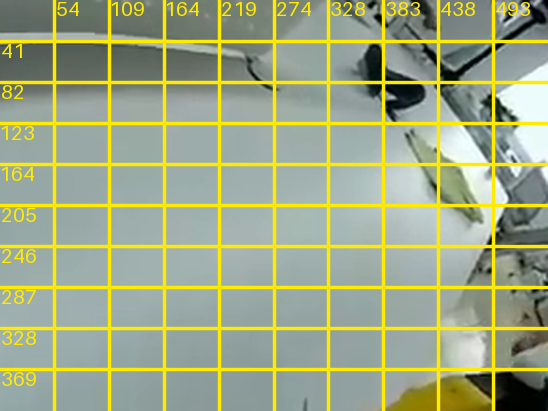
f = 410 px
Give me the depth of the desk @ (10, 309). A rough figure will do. 17 cm
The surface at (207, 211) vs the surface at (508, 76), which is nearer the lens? the surface at (207, 211)
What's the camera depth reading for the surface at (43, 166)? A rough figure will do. 23 cm
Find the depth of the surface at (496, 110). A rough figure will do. 353 cm
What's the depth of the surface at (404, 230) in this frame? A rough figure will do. 55 cm
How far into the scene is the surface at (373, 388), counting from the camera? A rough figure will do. 32 cm
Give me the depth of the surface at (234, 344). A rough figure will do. 25 cm
